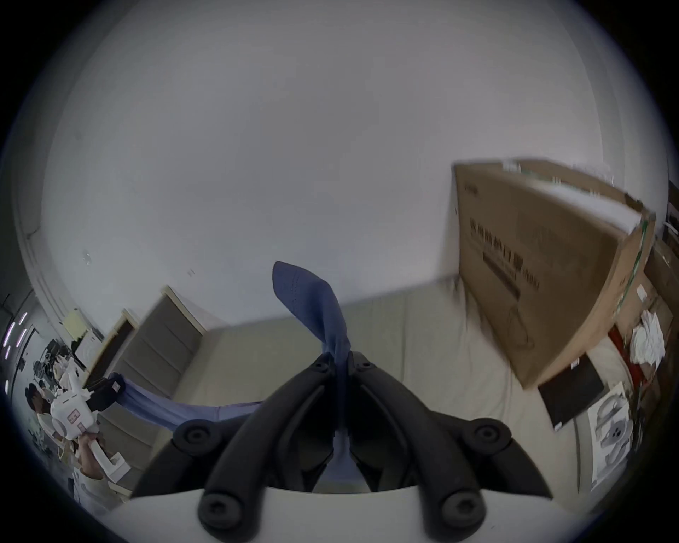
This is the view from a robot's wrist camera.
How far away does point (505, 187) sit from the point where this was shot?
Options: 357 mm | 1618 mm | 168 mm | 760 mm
357 mm
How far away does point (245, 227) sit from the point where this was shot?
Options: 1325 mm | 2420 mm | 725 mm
725 mm
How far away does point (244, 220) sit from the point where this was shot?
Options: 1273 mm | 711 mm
711 mm
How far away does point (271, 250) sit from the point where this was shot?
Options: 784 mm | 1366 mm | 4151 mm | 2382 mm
784 mm
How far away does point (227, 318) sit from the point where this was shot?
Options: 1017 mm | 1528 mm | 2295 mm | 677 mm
1017 mm
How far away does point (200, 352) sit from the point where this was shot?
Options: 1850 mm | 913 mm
913 mm
